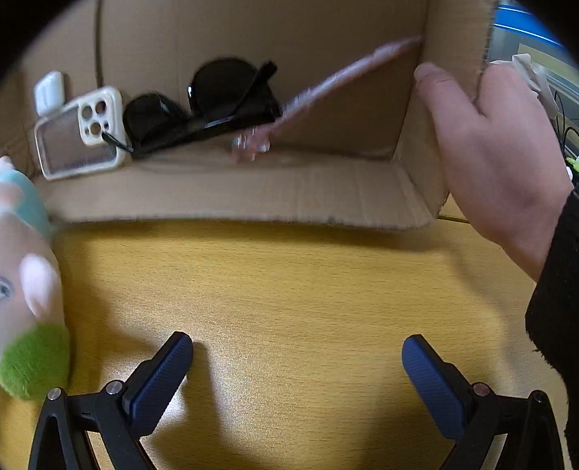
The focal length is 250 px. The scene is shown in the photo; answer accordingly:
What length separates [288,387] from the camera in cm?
9.6

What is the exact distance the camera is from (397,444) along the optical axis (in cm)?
7.3

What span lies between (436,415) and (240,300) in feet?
0.351

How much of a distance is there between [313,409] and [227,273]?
0.086 meters

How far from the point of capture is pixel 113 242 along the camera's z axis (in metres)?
0.157

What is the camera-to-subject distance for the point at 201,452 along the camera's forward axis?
0.073m

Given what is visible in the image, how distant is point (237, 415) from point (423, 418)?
0.087m

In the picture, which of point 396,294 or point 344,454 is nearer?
point 344,454

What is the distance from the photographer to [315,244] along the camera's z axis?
0.493 ft

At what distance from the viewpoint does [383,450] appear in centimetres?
7.2

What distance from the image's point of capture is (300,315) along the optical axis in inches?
4.73

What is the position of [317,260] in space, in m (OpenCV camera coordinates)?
(0.016, 0.015, 0.142)

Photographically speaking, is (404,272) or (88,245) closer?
(404,272)

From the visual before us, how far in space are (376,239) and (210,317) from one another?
0.359ft

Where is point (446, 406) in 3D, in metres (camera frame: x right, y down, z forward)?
(0.052, 0.055, 0.055)

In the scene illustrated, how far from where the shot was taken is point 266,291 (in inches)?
5.11

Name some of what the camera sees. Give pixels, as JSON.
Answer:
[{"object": "black sleeve", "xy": [577, 305]}, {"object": "clear phone case", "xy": [80, 144]}, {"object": "pink pen", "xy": [335, 79]}, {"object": "shallow cardboard box", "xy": [254, 183]}, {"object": "white earbud case", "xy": [47, 91]}]

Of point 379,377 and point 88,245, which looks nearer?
point 379,377
